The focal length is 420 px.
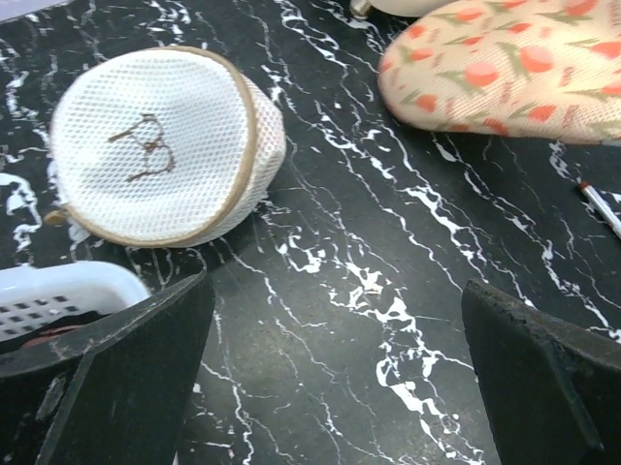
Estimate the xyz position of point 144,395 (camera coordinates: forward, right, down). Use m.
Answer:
(0.102, -0.039, 0.039)

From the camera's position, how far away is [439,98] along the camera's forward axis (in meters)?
0.362

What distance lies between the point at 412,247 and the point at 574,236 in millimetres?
167

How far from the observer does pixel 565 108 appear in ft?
0.941

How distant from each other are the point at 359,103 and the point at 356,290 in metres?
0.200

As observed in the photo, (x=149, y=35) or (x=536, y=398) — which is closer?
(x=536, y=398)

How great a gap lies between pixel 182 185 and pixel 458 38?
0.270 m

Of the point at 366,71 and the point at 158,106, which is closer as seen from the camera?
the point at 158,106

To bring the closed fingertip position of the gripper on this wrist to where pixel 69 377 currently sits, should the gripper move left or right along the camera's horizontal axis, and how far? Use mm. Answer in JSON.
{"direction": "left", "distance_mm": 51}

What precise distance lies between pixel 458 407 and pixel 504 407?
252 millimetres

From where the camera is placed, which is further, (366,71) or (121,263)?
(366,71)

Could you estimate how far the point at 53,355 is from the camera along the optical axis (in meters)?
0.083

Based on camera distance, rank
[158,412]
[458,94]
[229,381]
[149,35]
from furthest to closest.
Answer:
1. [149,35]
2. [458,94]
3. [229,381]
4. [158,412]

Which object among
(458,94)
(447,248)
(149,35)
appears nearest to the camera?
(458,94)

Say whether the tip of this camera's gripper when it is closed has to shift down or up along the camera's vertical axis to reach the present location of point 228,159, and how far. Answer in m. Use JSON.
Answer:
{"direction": "up", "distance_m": 0.071}

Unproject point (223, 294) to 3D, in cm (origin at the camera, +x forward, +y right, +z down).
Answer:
(35.3, -7.1, 5.2)

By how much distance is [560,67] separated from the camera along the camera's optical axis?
0.293 m

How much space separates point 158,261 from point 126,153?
0.092 m

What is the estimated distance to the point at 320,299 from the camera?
356 millimetres

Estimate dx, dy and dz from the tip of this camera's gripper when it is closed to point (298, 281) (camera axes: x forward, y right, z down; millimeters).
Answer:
(212, -19, 22)

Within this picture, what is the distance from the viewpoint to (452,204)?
1.305 feet

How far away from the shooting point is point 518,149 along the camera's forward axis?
42.8 centimetres

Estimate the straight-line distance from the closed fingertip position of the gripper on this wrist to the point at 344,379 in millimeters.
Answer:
209

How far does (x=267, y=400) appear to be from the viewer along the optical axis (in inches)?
12.74

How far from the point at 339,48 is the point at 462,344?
1.098 ft

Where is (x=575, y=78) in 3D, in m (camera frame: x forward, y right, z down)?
(0.283, 0.189, -0.109)

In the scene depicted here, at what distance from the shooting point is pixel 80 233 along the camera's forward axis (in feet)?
1.199
